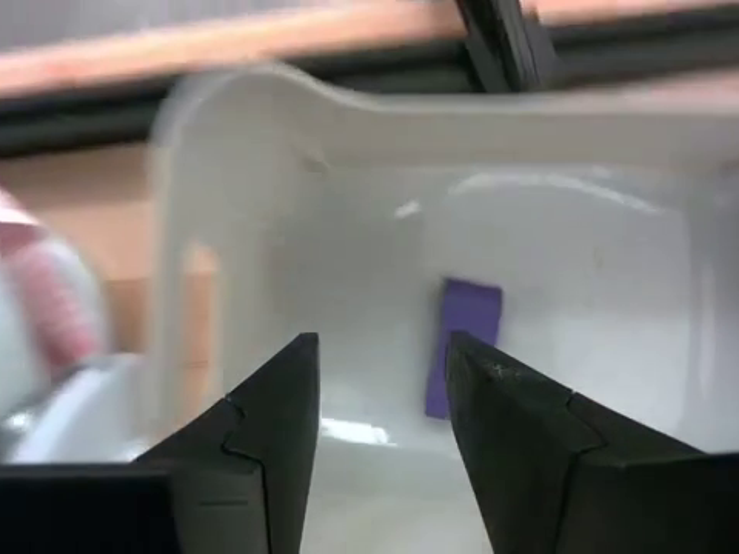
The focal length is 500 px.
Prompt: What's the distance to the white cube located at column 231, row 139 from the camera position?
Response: Not visible

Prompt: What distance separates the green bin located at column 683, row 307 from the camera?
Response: No green bin in this image

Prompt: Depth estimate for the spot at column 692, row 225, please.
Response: 17.9 cm

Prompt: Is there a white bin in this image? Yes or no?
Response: Yes

